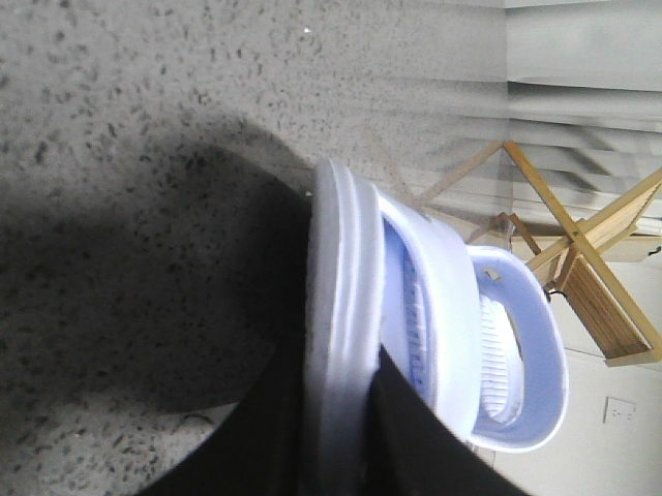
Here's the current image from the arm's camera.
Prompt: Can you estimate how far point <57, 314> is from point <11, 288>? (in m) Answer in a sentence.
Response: The distance separating point <11, 288> and point <57, 314> is roughly 0.013 m.

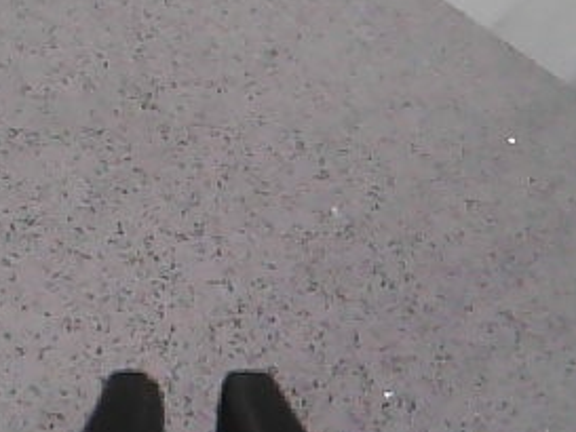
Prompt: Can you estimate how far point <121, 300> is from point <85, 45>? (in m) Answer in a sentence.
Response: The distance separating point <85, 45> and point <121, 300> is roughly 0.107 m.

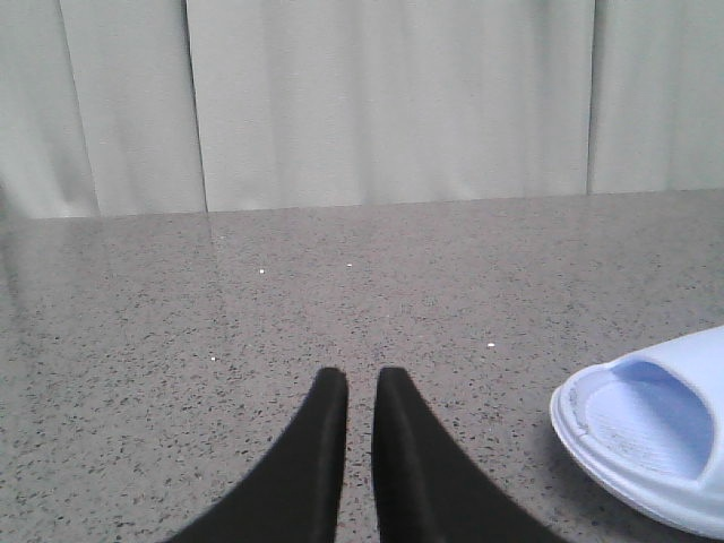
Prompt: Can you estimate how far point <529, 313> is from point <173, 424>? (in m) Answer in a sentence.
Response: The distance separating point <173, 424> and point <529, 313> is roughly 0.228 m.

